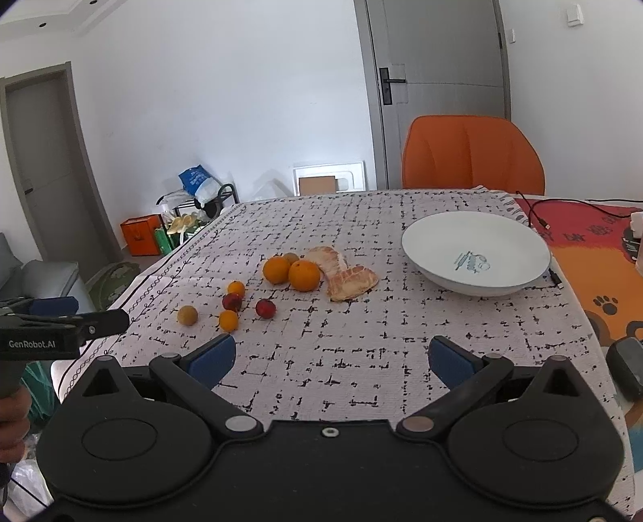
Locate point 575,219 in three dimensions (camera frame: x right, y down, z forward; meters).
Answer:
(0.523, -0.090, 0.455)

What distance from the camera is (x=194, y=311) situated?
1.183ft

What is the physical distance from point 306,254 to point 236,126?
1769 mm

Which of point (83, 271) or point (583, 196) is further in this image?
point (83, 271)

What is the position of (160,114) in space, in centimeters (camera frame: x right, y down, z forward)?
(-125.5, -113.7, 189.2)

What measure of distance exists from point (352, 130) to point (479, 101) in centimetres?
81.6

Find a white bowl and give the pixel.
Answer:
(475, 281)

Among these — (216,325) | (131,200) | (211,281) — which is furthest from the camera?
(131,200)

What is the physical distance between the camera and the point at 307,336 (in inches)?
12.44

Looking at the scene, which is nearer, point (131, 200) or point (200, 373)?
point (200, 373)

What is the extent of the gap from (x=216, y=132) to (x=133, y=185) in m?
1.037

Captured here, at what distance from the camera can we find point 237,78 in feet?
5.499

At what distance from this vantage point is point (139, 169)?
2163mm

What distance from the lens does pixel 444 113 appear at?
1534mm

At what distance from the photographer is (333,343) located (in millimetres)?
299

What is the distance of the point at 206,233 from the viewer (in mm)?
619

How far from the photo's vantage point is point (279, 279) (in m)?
0.404

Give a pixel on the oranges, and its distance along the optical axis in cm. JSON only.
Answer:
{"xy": [304, 275], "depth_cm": 37.7}

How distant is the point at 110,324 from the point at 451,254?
0.409m
